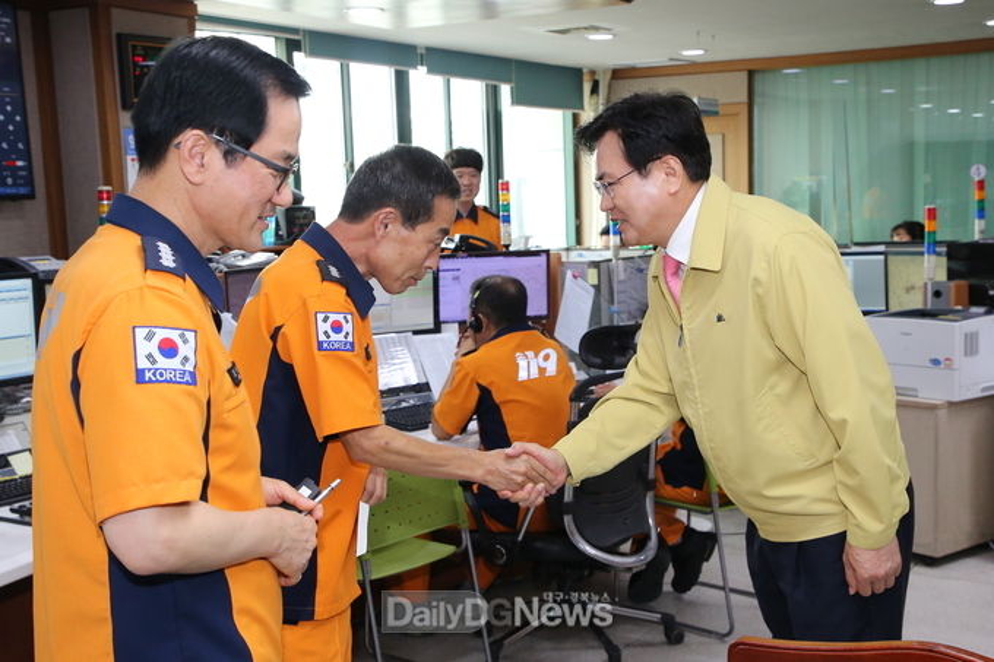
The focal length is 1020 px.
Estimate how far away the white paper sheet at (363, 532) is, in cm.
185.4
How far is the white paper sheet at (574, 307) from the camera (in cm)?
433.6
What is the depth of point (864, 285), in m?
5.406
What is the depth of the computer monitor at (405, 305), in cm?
390.6
